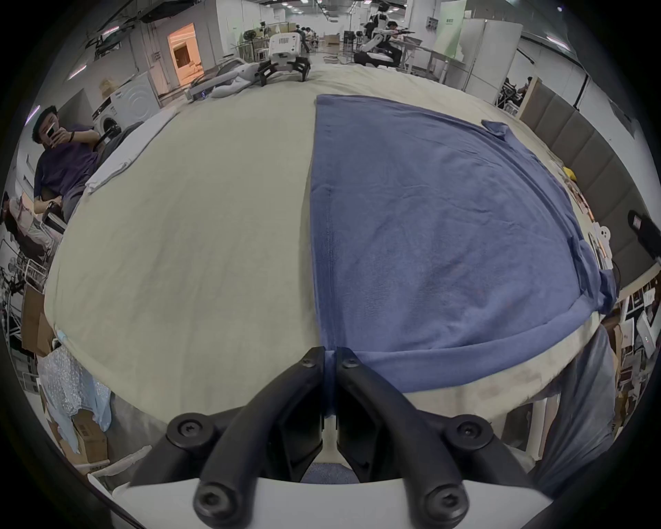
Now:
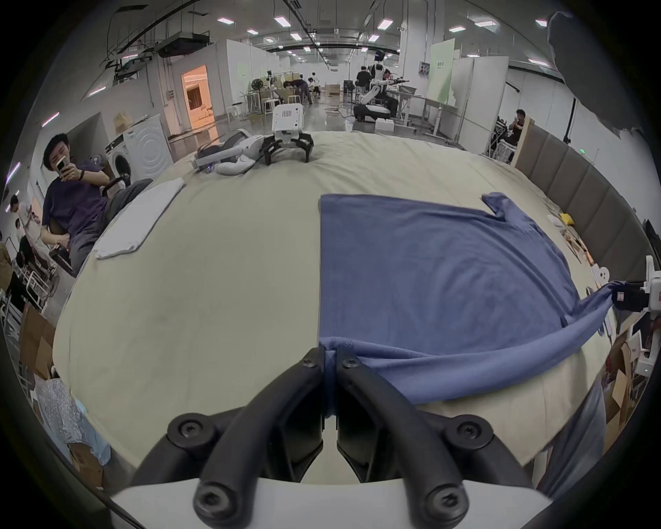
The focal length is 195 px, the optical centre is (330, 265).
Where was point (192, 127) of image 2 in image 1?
[181, 84]
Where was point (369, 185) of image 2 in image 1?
[367, 93]
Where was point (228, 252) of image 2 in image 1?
[221, 137]
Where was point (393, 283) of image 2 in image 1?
[391, 150]
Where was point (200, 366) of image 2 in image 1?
[176, 229]
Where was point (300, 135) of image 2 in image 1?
[296, 59]
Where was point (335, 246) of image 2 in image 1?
[331, 123]
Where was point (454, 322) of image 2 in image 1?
[460, 190]
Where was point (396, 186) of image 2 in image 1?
[394, 97]
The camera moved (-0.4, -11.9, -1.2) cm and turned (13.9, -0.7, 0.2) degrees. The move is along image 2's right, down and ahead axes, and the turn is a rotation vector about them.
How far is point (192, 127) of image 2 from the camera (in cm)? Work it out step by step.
Same point in image 1: (181, 84)
Lens distortion: too large to triangulate
Depth ≈ 417.9 cm
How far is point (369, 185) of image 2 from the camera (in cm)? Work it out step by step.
Same point in image 1: (367, 93)
Lens distortion: too large to triangulate
Depth ≈ 42.9 cm
